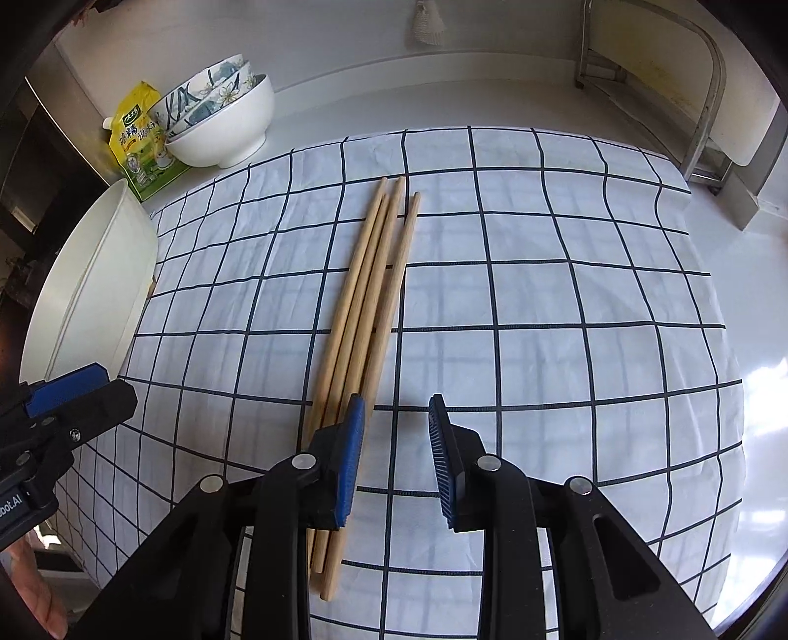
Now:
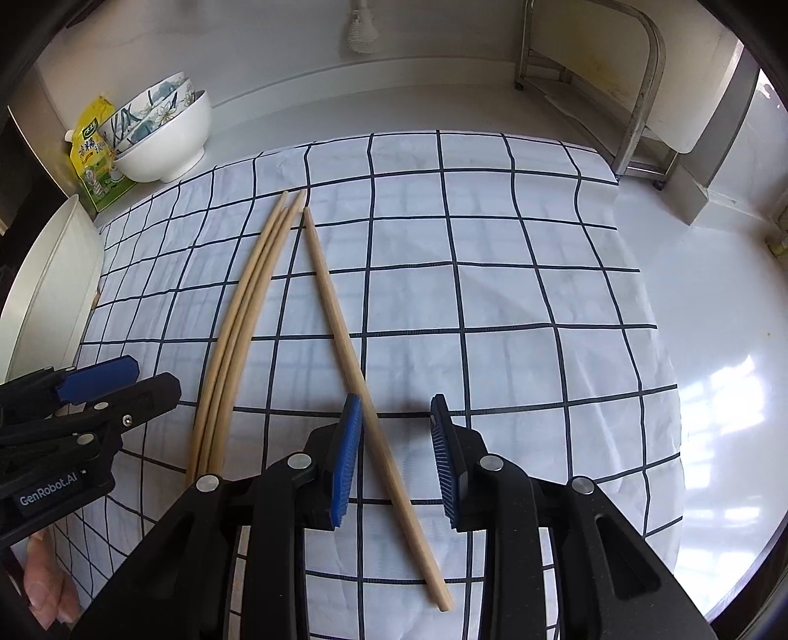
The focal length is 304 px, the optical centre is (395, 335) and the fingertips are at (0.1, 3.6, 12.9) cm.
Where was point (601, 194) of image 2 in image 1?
[675, 201]
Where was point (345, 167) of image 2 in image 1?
[445, 158]
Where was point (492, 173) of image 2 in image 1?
[587, 175]
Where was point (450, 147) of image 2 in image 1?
[549, 147]
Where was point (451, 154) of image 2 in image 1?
[550, 153]
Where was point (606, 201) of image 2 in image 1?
[679, 207]
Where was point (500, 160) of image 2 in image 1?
[594, 163]
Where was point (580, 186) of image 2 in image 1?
[660, 193]
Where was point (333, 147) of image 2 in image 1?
[430, 137]
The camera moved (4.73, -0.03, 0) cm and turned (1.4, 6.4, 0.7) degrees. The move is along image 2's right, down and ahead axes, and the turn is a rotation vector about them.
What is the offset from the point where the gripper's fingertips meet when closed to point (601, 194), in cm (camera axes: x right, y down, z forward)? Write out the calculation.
Same point in image 1: (675, 201)
Lens distortion: too large to triangulate
Depth by eye ≈ 15.9 cm
Right of the camera ≈ 14.3 cm
Down from the camera ≈ -9.8 cm
Offset = (right, down, depth) - fingertips = (14.3, -9.8, 15.9) - (0.1, 3.6, 12.9) = (14.2, -13.4, 3.0) cm
Would closing now pinch that exact spot? no
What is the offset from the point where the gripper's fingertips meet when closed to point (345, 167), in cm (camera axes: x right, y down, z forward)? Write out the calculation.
Same point in image 1: (445, 158)
Lens distortion: too large to triangulate
Depth by eye ≈ 18.6 cm
Right of the camera ≈ -3.5 cm
Down from the camera ≈ -11.7 cm
Offset = (right, down, depth) - fingertips = (-3.5, -11.7, 18.6) - (0.1, 3.6, 12.9) = (-3.6, -15.3, 5.7) cm
Would closing now pinch that exact spot? no
